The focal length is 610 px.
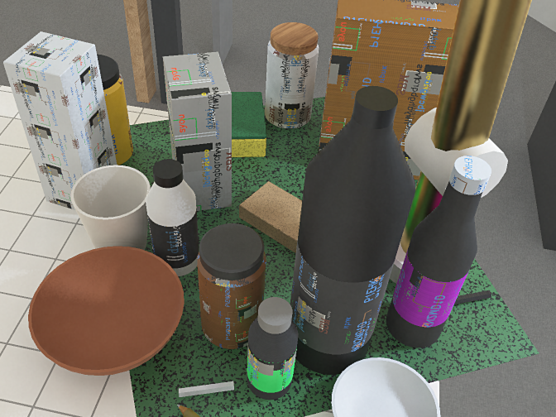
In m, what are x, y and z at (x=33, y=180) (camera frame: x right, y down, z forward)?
(-0.324, -0.037, 0.796)

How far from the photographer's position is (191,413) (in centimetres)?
57.4

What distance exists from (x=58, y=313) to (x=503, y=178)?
1.977 meters

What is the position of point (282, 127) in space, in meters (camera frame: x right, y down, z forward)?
(0.007, -0.119, 0.893)

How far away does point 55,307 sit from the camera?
0.632 metres

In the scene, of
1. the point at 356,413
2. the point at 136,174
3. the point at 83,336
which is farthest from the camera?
the point at 136,174

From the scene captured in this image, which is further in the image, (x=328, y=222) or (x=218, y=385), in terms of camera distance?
(x=218, y=385)

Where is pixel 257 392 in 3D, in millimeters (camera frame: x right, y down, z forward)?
(-20, 181, 595)

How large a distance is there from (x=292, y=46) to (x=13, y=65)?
34.8 centimetres

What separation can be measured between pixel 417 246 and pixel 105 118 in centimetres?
39.6

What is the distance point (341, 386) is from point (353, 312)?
9.5 centimetres

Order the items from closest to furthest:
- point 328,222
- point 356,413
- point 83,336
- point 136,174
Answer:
point 328,222 → point 356,413 → point 83,336 → point 136,174

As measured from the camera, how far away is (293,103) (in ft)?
2.819

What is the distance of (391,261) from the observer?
51.7 centimetres

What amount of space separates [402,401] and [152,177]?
428 mm

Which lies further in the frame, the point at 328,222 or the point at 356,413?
the point at 356,413

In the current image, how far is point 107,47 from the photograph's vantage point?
109.00 inches

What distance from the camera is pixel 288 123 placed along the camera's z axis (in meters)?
0.884

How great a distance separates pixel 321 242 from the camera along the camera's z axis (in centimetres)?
49.0

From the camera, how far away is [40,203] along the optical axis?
76.8 cm

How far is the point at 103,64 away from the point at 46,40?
9.7 centimetres

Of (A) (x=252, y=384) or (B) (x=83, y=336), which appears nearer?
(A) (x=252, y=384)

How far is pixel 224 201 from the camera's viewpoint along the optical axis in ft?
2.529
